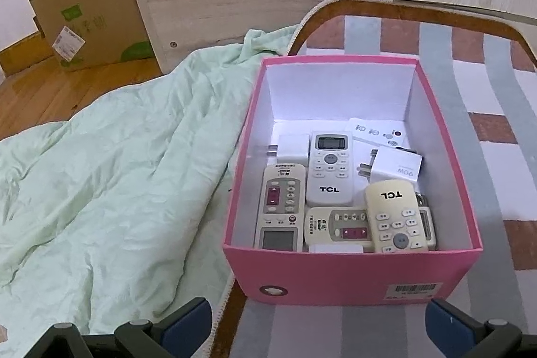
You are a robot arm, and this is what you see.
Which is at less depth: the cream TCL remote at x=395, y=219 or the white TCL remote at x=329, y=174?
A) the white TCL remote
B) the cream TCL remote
B) the cream TCL remote
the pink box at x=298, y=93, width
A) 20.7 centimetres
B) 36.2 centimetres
A) 20.7 centimetres
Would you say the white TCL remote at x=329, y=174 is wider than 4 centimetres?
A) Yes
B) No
A) Yes
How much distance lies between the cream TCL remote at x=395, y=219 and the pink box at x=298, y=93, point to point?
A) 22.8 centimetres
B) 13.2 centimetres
A) 22.8 centimetres
